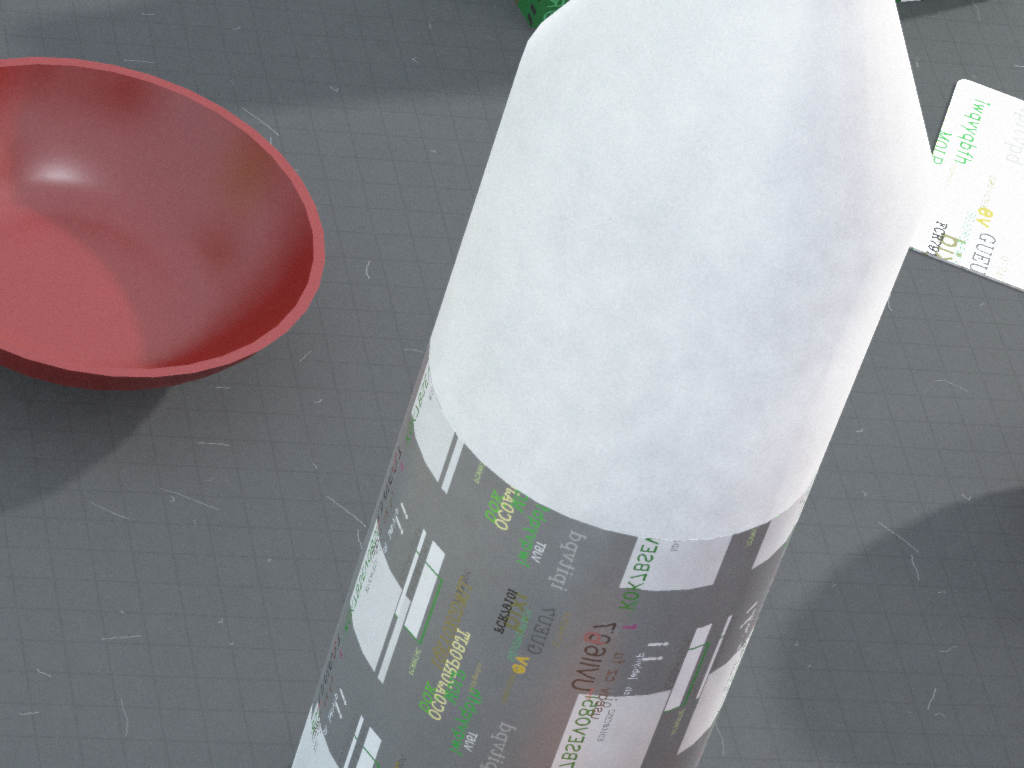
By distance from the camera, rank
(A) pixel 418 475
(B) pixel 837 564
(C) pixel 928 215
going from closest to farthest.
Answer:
(A) pixel 418 475 → (B) pixel 837 564 → (C) pixel 928 215

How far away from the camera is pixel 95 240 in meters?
1.229

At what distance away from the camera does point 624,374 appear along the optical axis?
0.943 meters

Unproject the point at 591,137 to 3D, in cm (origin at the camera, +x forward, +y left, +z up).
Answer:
(92.5, -1.6, 4.9)

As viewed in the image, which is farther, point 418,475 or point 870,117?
point 418,475

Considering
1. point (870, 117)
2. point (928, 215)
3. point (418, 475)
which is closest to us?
point (870, 117)

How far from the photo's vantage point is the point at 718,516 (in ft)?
3.190

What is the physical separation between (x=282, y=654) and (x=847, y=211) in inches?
10.49

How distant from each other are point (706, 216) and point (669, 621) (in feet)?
0.365

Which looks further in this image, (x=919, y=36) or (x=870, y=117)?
(x=919, y=36)

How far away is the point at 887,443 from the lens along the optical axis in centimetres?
125.6

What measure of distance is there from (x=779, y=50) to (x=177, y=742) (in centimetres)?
28.3

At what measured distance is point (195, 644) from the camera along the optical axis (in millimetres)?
1136

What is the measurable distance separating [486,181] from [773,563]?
110mm

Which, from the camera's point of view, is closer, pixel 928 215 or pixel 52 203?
pixel 52 203

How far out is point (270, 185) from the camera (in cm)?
123.1

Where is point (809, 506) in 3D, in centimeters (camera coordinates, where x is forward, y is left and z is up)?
(122.9, -7.8, -3.2)

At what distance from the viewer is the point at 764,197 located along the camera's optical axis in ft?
3.013

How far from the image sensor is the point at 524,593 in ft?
3.238

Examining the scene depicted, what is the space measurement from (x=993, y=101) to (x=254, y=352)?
301 mm

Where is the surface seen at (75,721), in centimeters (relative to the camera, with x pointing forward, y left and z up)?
(110.7, 10.4, -8.0)

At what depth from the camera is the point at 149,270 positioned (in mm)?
1226

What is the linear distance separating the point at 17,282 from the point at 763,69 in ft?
1.142
